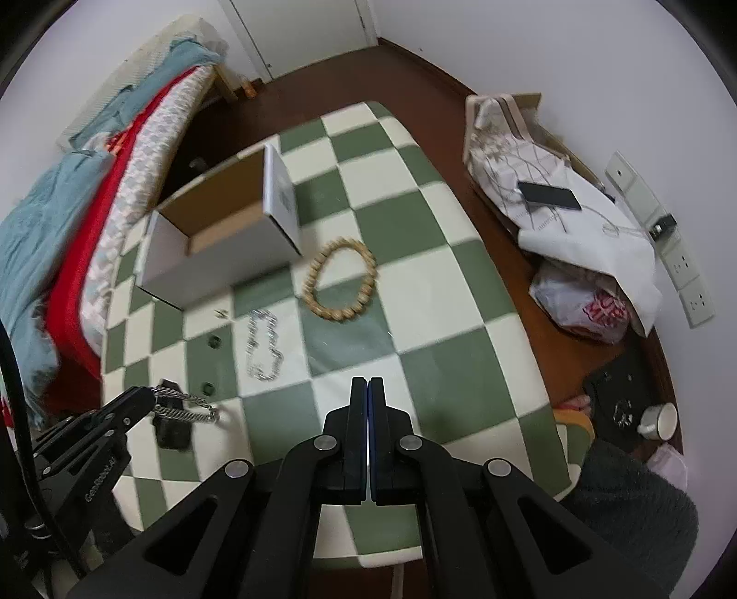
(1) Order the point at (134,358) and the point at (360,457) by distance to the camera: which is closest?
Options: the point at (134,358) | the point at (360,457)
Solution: the point at (360,457)
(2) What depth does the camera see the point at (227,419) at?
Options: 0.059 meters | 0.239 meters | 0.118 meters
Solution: 0.239 meters
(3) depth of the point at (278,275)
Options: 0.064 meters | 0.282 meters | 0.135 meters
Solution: 0.282 meters
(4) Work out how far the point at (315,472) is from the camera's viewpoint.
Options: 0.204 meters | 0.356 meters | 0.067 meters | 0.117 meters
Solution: 0.067 meters
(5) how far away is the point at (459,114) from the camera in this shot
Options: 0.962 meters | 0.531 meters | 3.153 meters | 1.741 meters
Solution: 0.962 meters
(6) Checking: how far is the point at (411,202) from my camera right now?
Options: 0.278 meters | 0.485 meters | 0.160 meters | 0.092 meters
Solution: 0.278 meters
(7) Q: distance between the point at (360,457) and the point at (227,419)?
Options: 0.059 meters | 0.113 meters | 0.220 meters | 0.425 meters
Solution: 0.220 meters
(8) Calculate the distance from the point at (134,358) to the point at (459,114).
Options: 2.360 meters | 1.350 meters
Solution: 1.350 meters
